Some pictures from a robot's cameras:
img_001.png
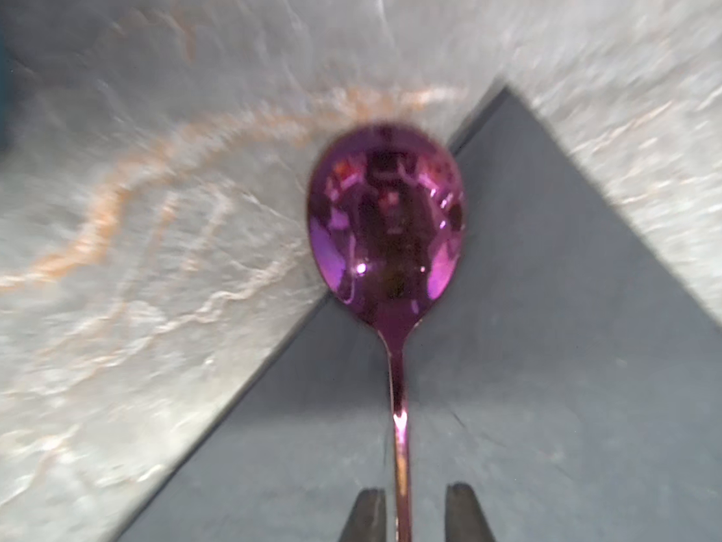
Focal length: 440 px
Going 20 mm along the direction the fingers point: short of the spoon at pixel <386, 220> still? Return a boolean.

True

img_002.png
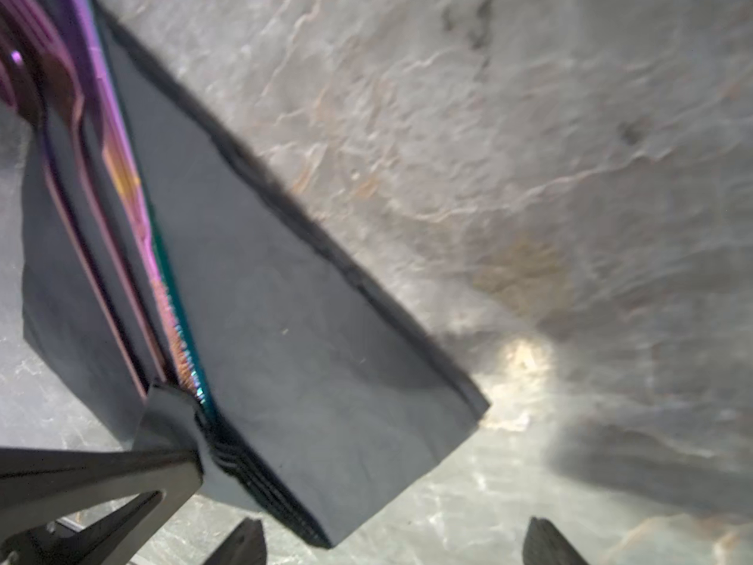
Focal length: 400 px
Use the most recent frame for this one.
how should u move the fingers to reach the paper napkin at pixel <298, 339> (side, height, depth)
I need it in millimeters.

Left: 31 mm, up: 19 mm and forward: 56 mm

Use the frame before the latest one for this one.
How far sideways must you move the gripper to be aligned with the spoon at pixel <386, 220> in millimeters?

Left: 3 mm

